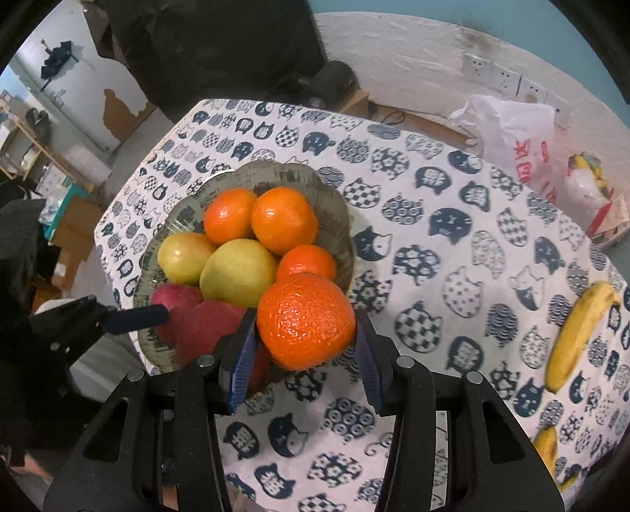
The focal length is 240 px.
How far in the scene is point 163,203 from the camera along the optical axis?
366mm

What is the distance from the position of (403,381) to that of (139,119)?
277.2 cm

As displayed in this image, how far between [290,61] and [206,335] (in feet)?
2.753

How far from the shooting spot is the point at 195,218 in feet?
0.969

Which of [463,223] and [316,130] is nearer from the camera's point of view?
[463,223]

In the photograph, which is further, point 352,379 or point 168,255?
point 168,255

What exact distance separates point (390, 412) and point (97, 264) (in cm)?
163.8

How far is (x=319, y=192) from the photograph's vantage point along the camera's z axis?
216mm

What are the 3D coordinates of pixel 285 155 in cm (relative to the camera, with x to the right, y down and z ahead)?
(-2.7, -13.6, 31.2)

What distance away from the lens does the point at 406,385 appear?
0.215 feet

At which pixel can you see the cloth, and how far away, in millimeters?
(453, 256), 171 millimeters

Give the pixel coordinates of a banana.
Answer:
(577,334)

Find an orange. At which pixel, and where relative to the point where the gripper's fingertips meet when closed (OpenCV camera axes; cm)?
(306, 320), offset (-0.1, -1.1, -3.7)

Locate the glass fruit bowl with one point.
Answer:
[338,204]

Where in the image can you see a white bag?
(512,134)

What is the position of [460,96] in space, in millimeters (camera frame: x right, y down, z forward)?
(470, -480, 505)

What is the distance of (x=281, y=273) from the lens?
0.187m

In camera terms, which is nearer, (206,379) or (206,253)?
(206,379)

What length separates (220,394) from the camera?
0.065m

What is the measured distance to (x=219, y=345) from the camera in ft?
0.291

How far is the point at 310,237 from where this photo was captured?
0.210 metres

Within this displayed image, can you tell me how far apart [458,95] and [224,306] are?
0.813 m
